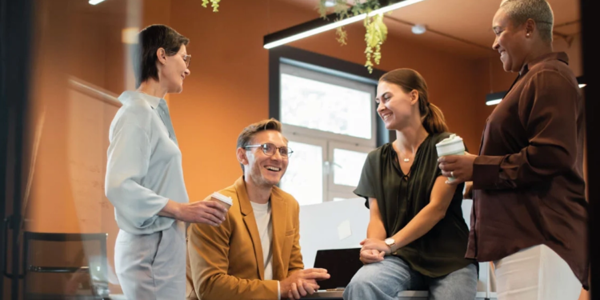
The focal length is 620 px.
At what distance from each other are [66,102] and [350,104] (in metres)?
6.64

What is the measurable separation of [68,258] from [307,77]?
6.17 meters

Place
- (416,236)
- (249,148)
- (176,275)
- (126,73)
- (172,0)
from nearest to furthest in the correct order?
(126,73) < (176,275) < (416,236) < (249,148) < (172,0)

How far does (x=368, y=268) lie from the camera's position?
2.21 m

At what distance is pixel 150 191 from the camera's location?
1646 mm

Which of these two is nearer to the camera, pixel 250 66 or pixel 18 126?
pixel 18 126

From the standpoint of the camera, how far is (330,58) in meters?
6.75

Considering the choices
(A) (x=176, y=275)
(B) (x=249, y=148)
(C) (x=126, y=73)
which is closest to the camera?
(C) (x=126, y=73)

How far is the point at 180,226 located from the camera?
1.75m

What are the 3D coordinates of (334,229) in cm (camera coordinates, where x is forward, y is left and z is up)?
(345, -19, -44)

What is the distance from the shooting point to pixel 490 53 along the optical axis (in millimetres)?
8117

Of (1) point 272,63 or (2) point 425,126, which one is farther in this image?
(1) point 272,63

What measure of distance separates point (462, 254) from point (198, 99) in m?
3.75

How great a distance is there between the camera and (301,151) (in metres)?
6.57

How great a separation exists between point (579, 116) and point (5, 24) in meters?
1.44

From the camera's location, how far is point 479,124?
8203 millimetres

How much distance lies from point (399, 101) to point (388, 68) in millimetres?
4911

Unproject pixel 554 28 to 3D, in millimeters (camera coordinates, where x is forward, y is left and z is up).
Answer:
(6871, -2820, 1346)

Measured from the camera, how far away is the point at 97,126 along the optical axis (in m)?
0.73

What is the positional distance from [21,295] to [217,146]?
503 cm

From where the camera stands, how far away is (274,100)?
20.3ft

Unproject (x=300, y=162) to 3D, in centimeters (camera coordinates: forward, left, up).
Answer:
(656, 0, -14)

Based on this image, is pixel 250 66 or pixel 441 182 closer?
pixel 441 182
